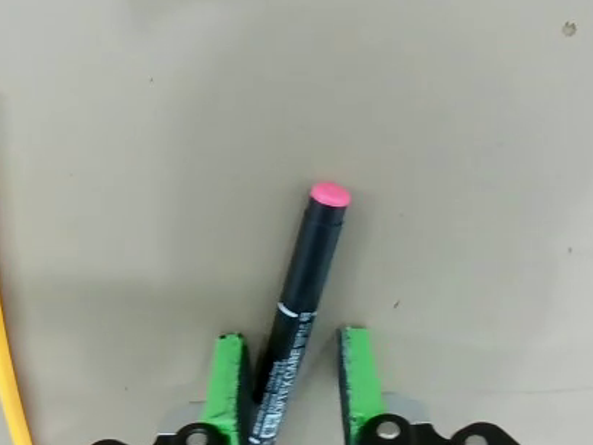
> Can you estimate how far the spot at pixel (175,250) is from the spot at pixel (19,303)?
A) 5.3cm
B) 9.1cm
A
> In terms of depth, which comes first from the camera: the spot at pixel (175,250) or the spot at pixel (541,383)?
A) the spot at pixel (175,250)
B) the spot at pixel (541,383)
A
> distance from camera to the spot at pixel (433,118)?
A) 11.5cm
B) 19.2cm
A
> Which has the larger distance to the camera, the spot at pixel (288,10) or the spot at pixel (119,237)?
A) the spot at pixel (119,237)
B) the spot at pixel (288,10)
A
> Distance of the spot at pixel (19,303) from the lens?
A) 4.9cm
B) 2.9cm
C) 8.2cm
D) 13.8cm
D
> In this picture, how far from the camera is the spot at pixel (374,271)?
A) 3.3cm
B) 8.5cm
C) 5.3cm
D) 13.5cm
D
